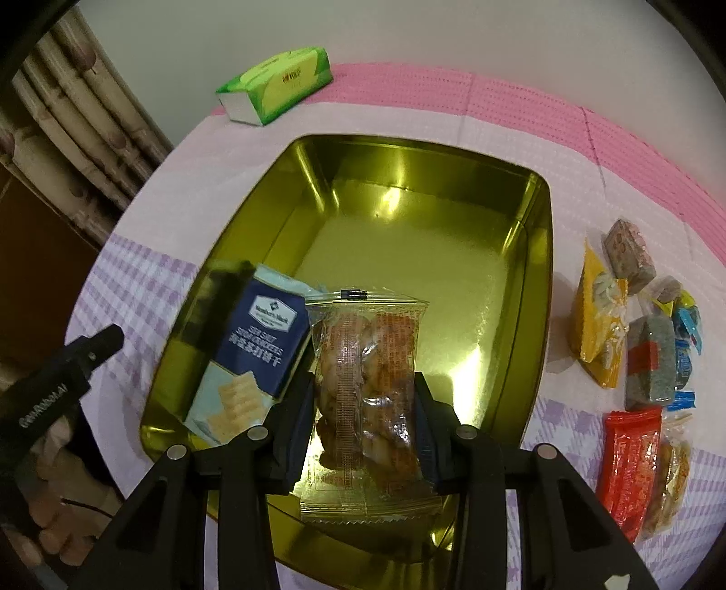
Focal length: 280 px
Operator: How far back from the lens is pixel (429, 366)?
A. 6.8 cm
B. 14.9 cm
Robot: B.
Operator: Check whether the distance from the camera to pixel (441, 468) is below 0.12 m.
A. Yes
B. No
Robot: A.
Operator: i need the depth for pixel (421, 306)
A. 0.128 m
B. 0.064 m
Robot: A.
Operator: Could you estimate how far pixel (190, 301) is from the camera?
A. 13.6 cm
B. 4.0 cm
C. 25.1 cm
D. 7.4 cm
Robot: A.
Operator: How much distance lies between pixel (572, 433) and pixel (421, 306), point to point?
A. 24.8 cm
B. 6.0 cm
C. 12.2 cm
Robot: C.
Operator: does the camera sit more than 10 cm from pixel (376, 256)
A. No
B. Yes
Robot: B.
